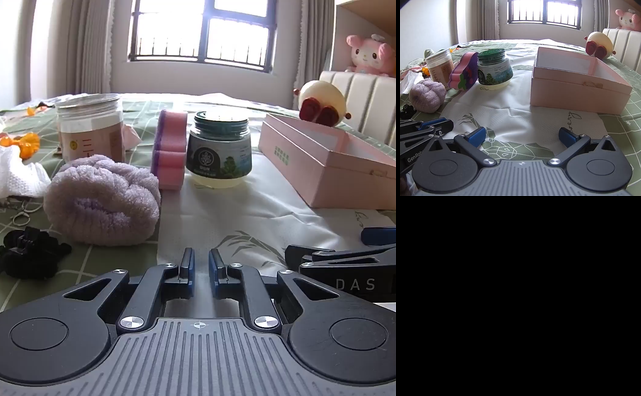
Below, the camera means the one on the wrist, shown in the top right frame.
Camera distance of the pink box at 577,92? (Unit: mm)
The camera is 161 mm from the pink box at 577,92.

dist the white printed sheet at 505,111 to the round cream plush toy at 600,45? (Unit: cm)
Close to 79.2 cm.

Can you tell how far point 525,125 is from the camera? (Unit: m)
Close to 0.158 m.

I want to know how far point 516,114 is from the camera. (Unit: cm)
Around 17.3 cm.

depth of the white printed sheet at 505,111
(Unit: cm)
I'd estimate 17.9 cm.

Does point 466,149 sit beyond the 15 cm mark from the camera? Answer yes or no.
no

